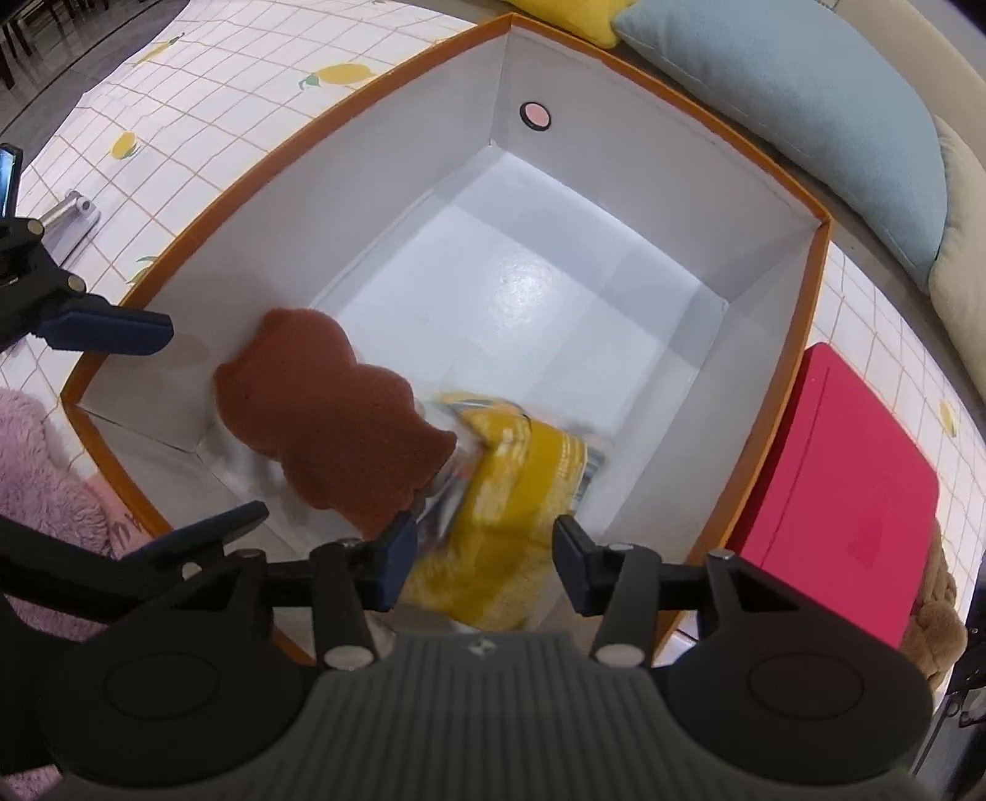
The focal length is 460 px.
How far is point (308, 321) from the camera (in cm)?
21.2
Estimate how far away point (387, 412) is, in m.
0.206
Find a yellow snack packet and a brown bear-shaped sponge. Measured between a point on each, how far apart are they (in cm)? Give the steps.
Yellow snack packet: pixel (535, 471), depth ≈ 18.6 cm
Brown bear-shaped sponge: pixel (344, 429), depth ≈ 20.1 cm
Gap in the image plane ≈ 8.6 cm
Depth gap = 20.1 - 18.6 = 1.5 cm
Straight-line distance = √(gap in the image plane² + depth gap²) = √(8.6² + 1.5²) = 8.7 cm
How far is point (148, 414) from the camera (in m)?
0.168
